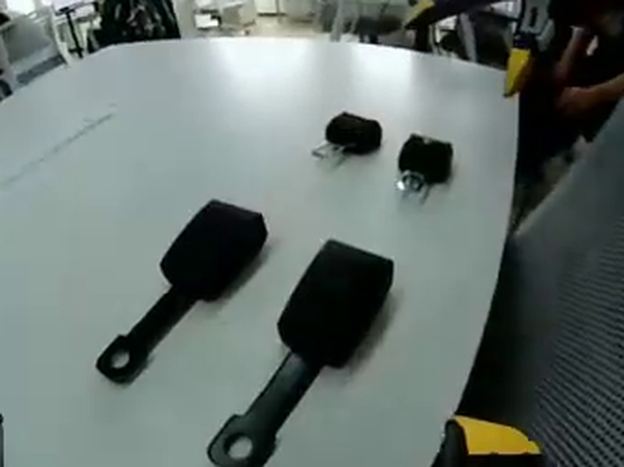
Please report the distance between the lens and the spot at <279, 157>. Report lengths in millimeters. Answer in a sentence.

The z-distance from the camera to the spot at <279, 157> is 378 mm.

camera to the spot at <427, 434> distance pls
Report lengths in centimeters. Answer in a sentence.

From the viewpoint of this photo, the spot at <427, 434> is 19.4 cm away.

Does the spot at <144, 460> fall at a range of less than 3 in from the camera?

no

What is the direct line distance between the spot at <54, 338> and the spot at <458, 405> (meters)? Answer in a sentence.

distance from the spot at <54, 338> to the spot at <458, 405> is roughly 0.275 m

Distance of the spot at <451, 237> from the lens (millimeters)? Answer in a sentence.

Looking through the camera, the spot at <451, 237> is about 299 mm away.

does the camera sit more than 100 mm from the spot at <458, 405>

yes

